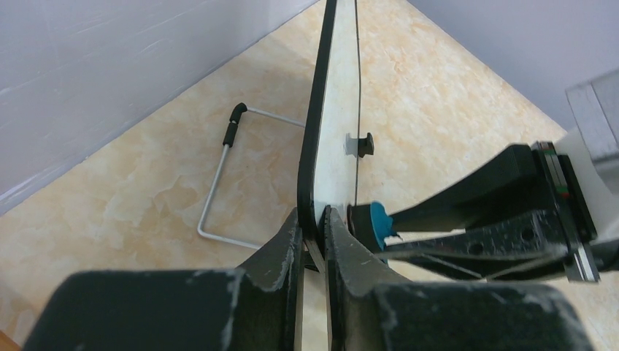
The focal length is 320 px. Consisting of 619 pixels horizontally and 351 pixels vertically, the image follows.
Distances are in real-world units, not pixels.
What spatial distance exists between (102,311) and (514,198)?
208 mm

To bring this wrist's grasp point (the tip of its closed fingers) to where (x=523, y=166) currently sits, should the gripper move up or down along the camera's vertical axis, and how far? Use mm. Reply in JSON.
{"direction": "up", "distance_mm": 24}

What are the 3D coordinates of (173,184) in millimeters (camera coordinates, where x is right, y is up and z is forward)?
(-131, -8, 290)

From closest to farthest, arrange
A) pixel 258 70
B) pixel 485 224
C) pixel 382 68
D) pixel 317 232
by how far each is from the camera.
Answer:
pixel 317 232 → pixel 485 224 → pixel 258 70 → pixel 382 68

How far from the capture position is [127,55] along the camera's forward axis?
25.1cm

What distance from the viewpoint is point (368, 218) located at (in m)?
0.21

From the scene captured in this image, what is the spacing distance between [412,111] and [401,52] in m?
0.14

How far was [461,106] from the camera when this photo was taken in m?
0.55

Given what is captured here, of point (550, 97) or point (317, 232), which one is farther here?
point (550, 97)

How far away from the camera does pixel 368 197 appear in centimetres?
37.5

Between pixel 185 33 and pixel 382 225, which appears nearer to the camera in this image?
pixel 382 225

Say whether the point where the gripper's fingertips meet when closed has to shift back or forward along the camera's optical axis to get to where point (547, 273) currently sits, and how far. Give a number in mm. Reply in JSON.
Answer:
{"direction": "forward", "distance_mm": 23}

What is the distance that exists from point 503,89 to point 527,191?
565 millimetres

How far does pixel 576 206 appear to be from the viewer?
0.16m

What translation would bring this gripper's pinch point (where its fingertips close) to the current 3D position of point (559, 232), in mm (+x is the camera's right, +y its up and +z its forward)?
(121, -9, 5)

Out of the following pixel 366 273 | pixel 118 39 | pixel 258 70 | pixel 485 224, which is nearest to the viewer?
pixel 366 273

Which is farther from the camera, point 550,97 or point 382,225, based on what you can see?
point 550,97

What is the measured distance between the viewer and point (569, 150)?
17.1cm

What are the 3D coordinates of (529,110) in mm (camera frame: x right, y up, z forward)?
(444, 135, 645)

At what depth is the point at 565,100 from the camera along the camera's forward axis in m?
0.71

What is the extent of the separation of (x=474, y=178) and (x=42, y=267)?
307 mm

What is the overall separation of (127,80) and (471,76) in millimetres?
595

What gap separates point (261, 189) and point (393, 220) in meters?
0.15

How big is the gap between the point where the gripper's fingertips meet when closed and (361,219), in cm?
7.3

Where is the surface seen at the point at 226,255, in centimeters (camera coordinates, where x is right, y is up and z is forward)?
(-7.8, -7.1, 28.0)

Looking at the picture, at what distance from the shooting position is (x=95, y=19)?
21.0 cm

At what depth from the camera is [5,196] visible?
23.1cm
